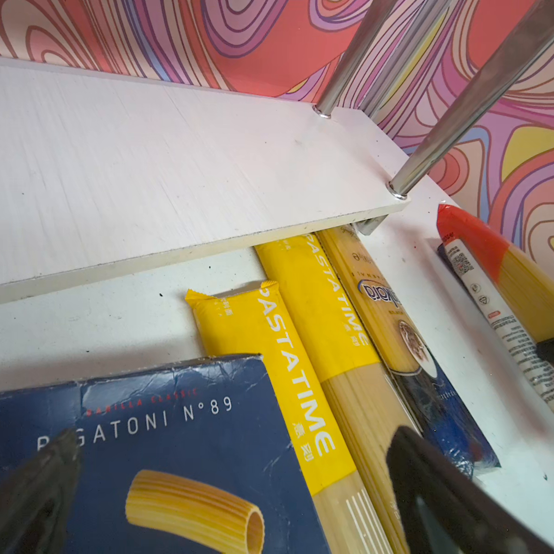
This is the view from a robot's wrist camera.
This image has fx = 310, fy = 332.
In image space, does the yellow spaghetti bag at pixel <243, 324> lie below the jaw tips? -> no
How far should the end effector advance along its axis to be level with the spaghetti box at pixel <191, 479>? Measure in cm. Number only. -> 2.2
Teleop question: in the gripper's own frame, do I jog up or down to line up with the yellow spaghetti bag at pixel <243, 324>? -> down
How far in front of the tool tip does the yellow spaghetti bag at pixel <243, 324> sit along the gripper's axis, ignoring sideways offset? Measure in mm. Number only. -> 136
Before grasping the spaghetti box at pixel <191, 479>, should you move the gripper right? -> no
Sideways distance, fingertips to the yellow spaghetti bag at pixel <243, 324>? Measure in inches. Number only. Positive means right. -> 0.4
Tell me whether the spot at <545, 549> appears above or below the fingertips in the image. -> below
